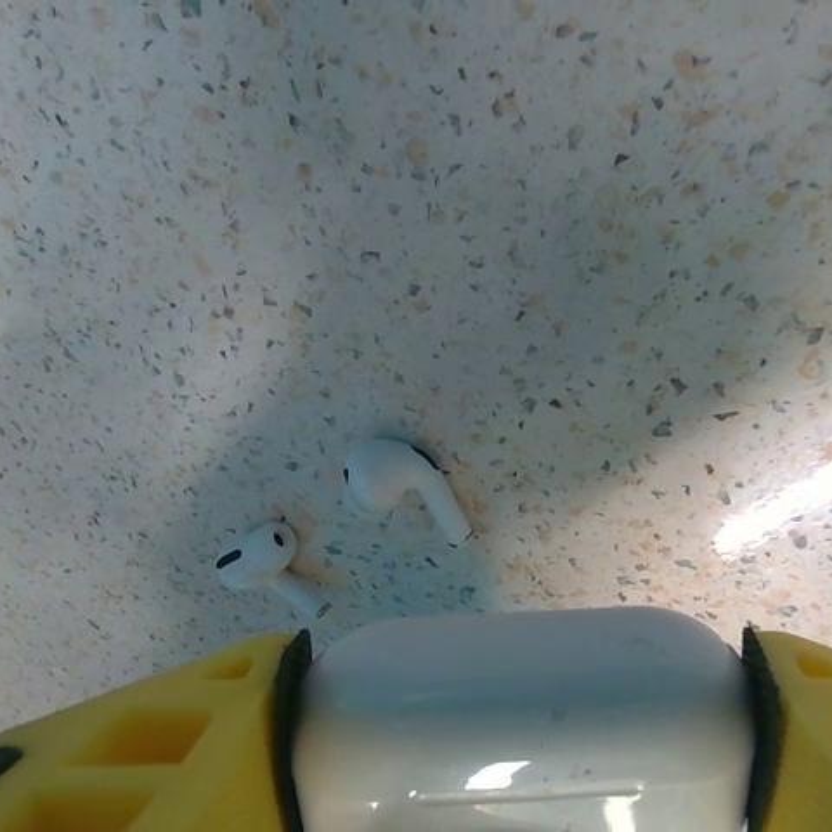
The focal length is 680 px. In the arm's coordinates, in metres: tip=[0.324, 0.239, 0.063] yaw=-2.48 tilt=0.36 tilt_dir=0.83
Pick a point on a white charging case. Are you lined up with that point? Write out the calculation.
White charging case: pixel (522, 737)
Going straight down, the gripper lands at: (525, 675)
Error right in the image ≈ 0.005 m
Error up in the image ≈ 0.009 m (as if seen from straight overhead; perspective puts the point's pixel below the landing spot)
Image right, in the arm's axes = (cos(yaw), sin(yaw)) = (cos(-2.48), sin(-2.48)) = (-0.789, -0.614)
Image up, in the arm's axes = (-sin(yaw), cos(yaw)) = (0.614, -0.789)
Move = error right × image right + error up × image up = 0.005 × (-0.789, -0.614) + 0.009 × (0.614, -0.789) = (0.002, -0.010) m
New position = tip + move = (0.324, 0.239) + (0.002, -0.010) = (0.326, 0.229) m
Distance to move = √(0.002² + (-0.010)²) = 0.010 m
Lined up (within 0.02 m)? 0.010 < 0.02, so yes
